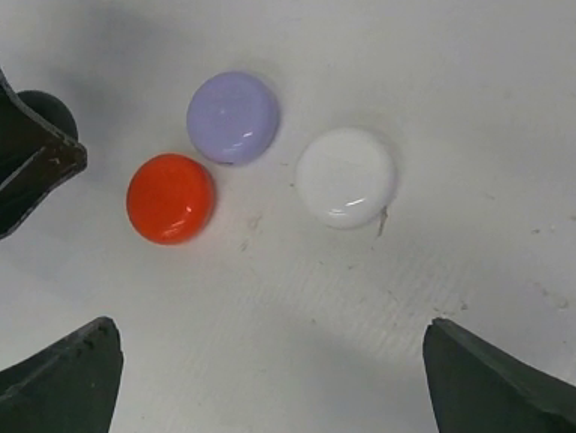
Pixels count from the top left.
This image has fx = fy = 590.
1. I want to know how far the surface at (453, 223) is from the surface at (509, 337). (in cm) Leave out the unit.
5.9
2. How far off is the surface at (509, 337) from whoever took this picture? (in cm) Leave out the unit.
26.3
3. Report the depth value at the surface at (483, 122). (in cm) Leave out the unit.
28.6
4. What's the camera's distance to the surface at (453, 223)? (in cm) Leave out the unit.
28.1
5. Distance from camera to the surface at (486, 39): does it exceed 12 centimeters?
yep
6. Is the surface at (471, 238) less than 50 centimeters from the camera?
yep
